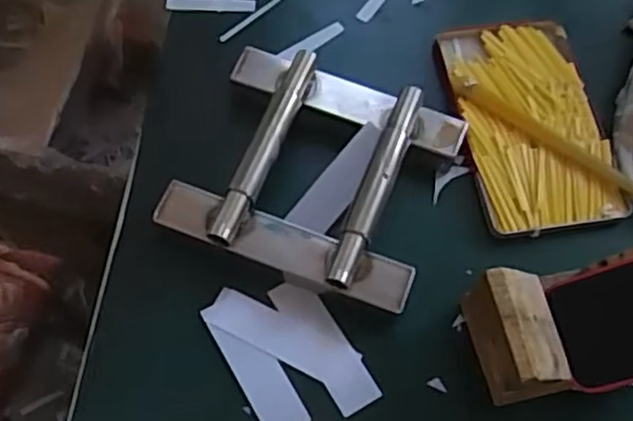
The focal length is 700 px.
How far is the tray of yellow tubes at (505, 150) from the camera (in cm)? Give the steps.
Endpoints: (503, 24), (564, 228)
True size ≈ 18.1 cm
Size in the image = √((564 - 503)² + (228 - 24)²) = 213 px
Depth = focal length · true size / size in the image = 700 · 18.1 / 213 = 59.5 cm
